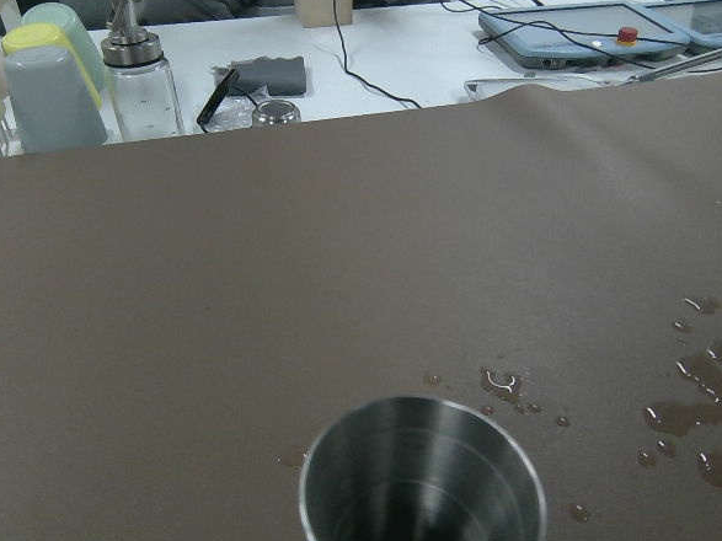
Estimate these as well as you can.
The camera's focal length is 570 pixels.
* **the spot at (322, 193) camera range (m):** 0.429
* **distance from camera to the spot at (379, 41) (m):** 0.998
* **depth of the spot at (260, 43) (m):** 0.979
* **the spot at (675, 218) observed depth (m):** 0.407
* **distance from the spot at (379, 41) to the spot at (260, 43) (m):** 0.206
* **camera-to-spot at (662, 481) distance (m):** 0.253
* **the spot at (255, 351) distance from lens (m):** 0.309
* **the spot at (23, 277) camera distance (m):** 0.354
